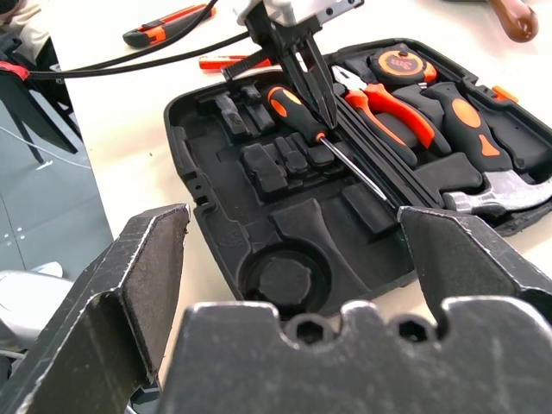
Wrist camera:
Input: Identify the one closer to the camera: the spot at pixel [415, 199] or the spot at pixel [144, 91].
Output: The spot at pixel [415, 199].
Input: From this vantage point, how far off is the spot at pixel [138, 94], in cm?
Output: 37.7 centimetres.
Input: Tell me which of the spot at pixel [350, 69] and the spot at pixel [254, 153] is more distant from the lens.
Output: The spot at pixel [350, 69].
Input: Work out how far the spot at pixel [381, 251] is from the camera's viewpoint. (Unit: cm)
Output: 23.6 centimetres.
